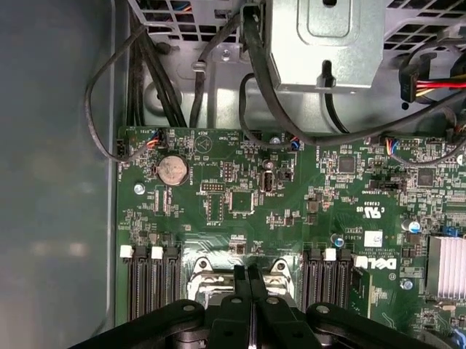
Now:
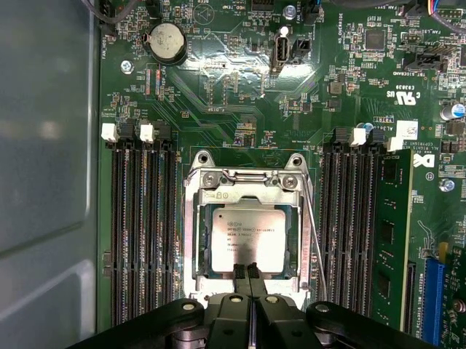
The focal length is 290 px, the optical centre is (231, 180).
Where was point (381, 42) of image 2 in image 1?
[351, 166]
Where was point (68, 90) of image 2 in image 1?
[94, 225]
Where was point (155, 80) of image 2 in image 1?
[162, 199]
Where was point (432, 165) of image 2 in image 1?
[394, 267]
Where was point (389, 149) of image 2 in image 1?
[355, 264]
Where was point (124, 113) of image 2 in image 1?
[137, 226]
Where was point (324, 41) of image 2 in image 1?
[304, 166]
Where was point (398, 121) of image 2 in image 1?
[366, 232]
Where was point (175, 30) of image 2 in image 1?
[179, 162]
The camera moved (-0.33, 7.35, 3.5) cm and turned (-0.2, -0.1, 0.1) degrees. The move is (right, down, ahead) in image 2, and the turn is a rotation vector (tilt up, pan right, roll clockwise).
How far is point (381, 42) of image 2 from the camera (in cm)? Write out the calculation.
In image 1: (351, 166)
Lens distortion: small
With the camera's turn undone = (351, 166) rotated by (0.2, 0.1, -0.1) degrees = (352, 165)
Shift in y = 165 - 42 = 123 px
Pixels from centre = 165 - 180 = -15 px
Depth = (focal length * move down - pixels from centre * move ahead) / shift = (290 * 7.35 - (-15) * 3.5) / 123 = (2131.5 - (-52.5)) / 123 = 2184 / 123 = 17.8 cm
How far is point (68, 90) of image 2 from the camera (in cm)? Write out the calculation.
In image 1: (94, 225)
Lens distortion: small
With the camera's turn undone = (94, 225) rotated by (0.2, 0.1, -0.1) degrees = (95, 224)
Shift in y = 224 - 90 = 134 px
Pixels from centre = 224 - 180 = 44 px
Depth = (focal length * move down - pixels from centre * move ahead) / shift = (290 * 7.35 - 44 * 3.5) / 134 = (2131.5 - 154) / 134 = 1977.5 / 134 = 14.8 cm
